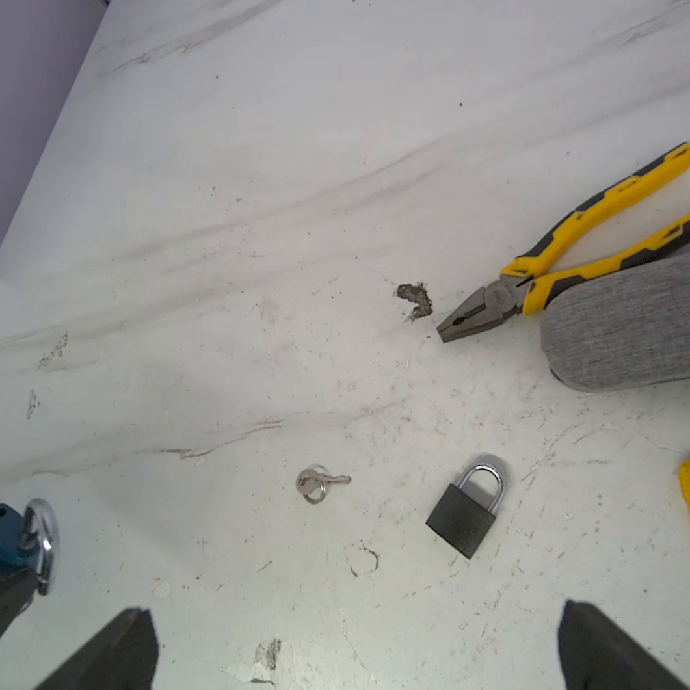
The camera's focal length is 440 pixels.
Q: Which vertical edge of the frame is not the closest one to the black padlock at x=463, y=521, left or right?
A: Left.
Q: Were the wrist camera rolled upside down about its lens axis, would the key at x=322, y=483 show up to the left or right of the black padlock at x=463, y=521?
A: Right.
